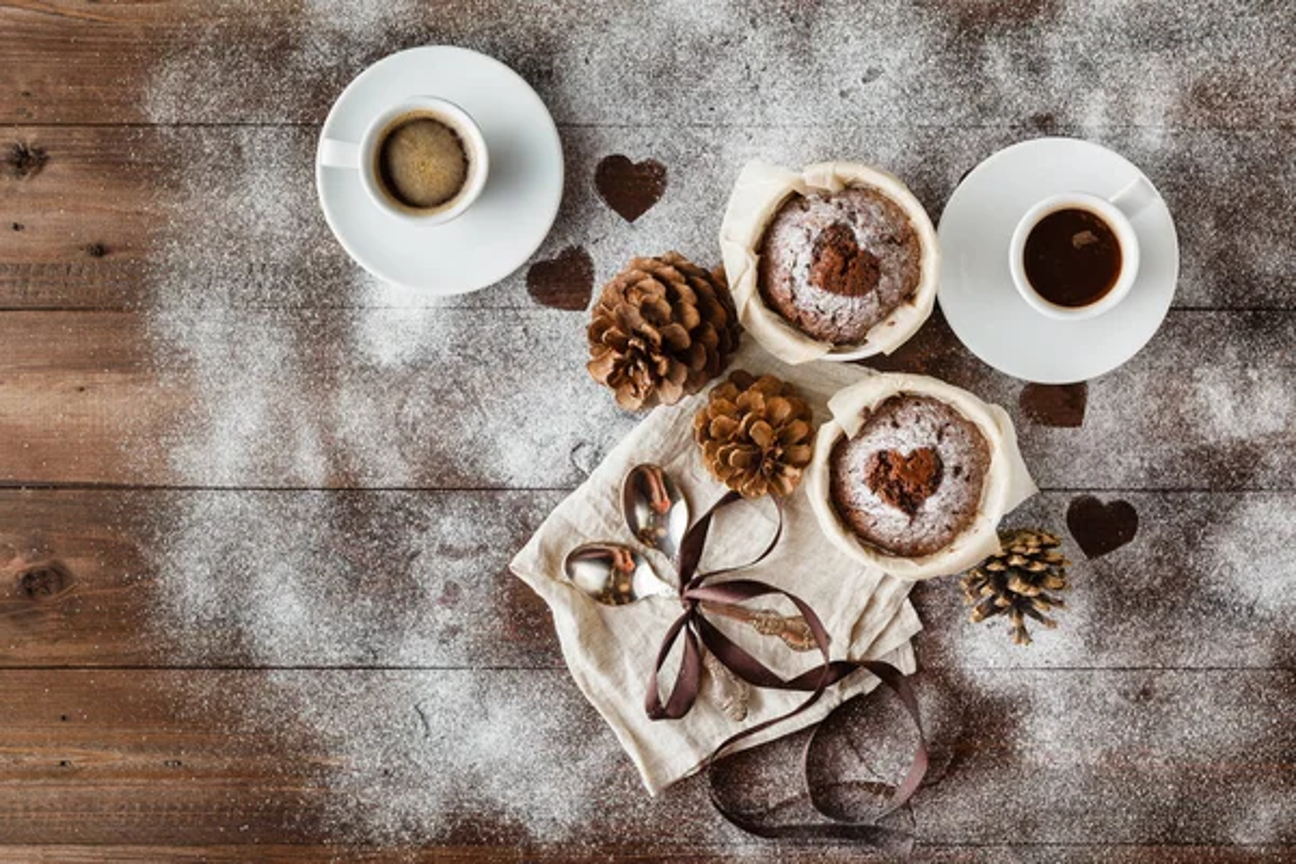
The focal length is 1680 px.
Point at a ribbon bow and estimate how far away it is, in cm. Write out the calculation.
Position in the image: (765, 675)
Edge pixels: (679, 554), (882, 834)
Apparent size = sqrt((882 - 679)^2 + (834 - 554)^2) = 346 px
Real size: about 16.6 cm
Distance = focal length * real size / apparent size = 1680 * 16.6 / 346 = 80.6 cm
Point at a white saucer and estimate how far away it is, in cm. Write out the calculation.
Position in the image: (489, 214)
Edge pixels: (426, 290), (474, 52)
Apparent size = sqrt((474 - 426)^2 + (290 - 52)^2) = 243 px
Real size: about 11.6 cm
Distance = focal length * real size / apparent size = 1680 * 11.6 / 243 = 80.2 cm
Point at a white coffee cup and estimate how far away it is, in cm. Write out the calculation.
Position in the image: (370, 158)
Edge pixels: (320, 152), (489, 163)
Apparent size = sqrt((489 - 320)^2 + (163 - 152)^2) = 169 px
Real size: about 7.9 cm
Distance = focal length * real size / apparent size = 1680 * 7.9 / 169 = 78.5 cm
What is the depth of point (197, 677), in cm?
84.9
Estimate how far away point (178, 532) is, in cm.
84.6
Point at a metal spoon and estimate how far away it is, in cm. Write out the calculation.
Position in the image: (642, 582)
Edge pixels: (567, 558), (813, 638)
Apparent size = sqrt((813 - 567)^2 + (638 - 558)^2) = 259 px
Real size: about 12.6 cm
Distance = focal length * real size / apparent size = 1680 * 12.6 / 259 = 81.7 cm
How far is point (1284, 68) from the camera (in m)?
0.82
